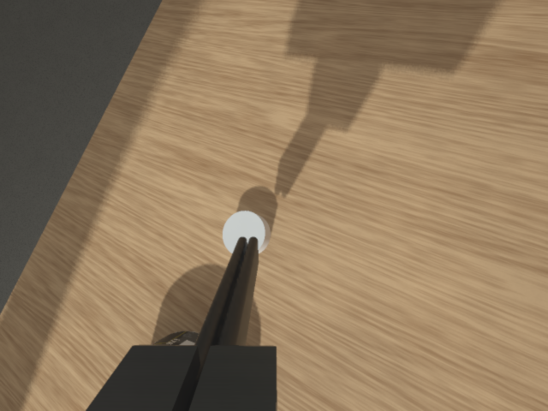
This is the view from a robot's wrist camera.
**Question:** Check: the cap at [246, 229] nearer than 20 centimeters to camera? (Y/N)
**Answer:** Y

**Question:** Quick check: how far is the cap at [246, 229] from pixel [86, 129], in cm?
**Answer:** That's roughly 199.6 centimeters.

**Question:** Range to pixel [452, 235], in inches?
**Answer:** About 4.9 inches.

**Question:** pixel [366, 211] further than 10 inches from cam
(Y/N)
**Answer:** N

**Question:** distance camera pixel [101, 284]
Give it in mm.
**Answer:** Its depth is about 183 millimeters.

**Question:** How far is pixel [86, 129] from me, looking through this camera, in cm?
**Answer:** The depth is 149.3 centimeters.

